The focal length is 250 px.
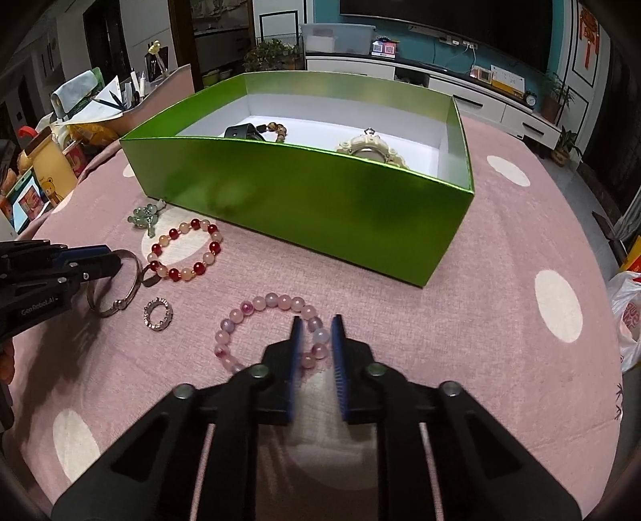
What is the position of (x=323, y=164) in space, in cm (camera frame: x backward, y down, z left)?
(-10.5, -4.3, -0.3)

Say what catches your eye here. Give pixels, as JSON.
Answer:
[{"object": "pink bead bracelet", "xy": [269, 333]}]

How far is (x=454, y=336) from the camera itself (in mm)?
123

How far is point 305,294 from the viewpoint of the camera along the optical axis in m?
0.143

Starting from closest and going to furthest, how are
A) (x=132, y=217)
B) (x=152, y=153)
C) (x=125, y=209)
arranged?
(x=152, y=153)
(x=132, y=217)
(x=125, y=209)

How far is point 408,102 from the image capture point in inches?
8.70

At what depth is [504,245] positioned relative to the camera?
0.532 ft

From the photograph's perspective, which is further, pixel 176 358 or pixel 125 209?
pixel 125 209

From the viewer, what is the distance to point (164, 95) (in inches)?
12.96

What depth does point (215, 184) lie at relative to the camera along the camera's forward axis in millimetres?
148

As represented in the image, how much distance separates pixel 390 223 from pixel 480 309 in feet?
0.287

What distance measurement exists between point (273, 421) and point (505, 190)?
298mm

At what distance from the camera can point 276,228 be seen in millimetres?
158

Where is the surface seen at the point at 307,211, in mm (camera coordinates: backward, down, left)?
(-134, -27, 5)

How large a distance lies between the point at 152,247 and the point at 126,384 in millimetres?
104

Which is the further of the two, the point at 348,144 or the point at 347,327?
the point at 348,144

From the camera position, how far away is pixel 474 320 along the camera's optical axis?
12.7 centimetres

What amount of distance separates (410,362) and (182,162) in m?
0.189
